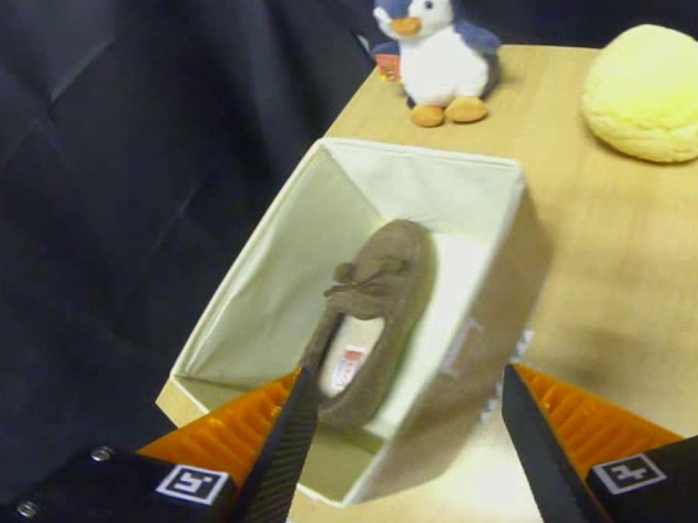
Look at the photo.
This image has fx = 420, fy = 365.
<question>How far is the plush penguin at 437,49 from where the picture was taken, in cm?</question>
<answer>43.6</answer>
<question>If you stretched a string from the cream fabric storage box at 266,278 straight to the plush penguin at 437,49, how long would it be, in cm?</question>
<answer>36.4</answer>
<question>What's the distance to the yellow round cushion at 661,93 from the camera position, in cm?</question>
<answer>26.8</answer>
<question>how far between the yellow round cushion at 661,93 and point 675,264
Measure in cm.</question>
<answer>18.4</answer>
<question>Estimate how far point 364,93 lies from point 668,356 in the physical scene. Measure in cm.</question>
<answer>64.1</answer>
